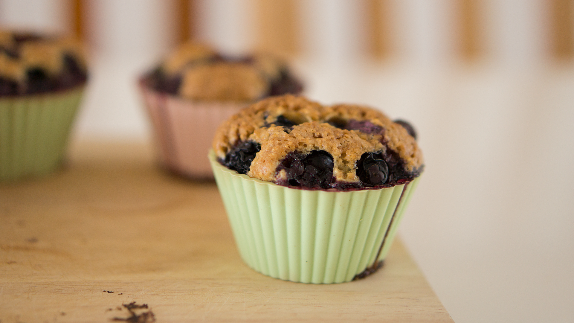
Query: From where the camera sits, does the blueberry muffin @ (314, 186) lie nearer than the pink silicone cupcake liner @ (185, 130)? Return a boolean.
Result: True
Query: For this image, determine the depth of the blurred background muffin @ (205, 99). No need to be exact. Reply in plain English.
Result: Roughly 34 cm.
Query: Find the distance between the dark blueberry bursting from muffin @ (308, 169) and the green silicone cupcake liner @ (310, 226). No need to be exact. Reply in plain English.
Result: It's about 2 cm.
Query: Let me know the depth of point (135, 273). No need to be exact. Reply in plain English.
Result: Approximately 27 cm.
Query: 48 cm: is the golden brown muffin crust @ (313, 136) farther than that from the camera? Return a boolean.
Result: False
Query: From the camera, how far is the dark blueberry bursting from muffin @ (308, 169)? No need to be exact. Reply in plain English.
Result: It's 25 cm away.
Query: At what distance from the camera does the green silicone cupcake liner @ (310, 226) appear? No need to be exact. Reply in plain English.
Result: Approximately 26 cm.
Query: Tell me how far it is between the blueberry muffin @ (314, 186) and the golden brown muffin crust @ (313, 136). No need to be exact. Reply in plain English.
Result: About 2 cm, straight-line.
